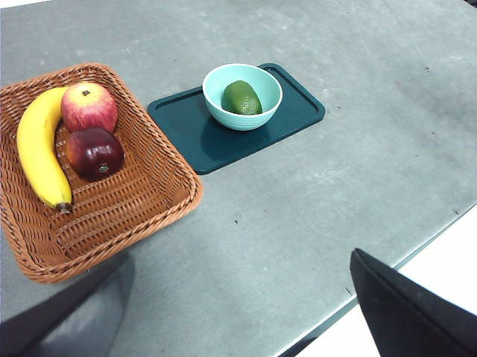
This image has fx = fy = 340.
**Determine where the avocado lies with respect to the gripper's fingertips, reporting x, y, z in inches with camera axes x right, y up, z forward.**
(-0.1, 5.9, 14.9)

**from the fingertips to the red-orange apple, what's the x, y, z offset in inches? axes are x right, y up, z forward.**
(-7.6, 4.7, 11.8)

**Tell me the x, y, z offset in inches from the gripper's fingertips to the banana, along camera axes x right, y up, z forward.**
(-9.8, 2.7, 11.2)

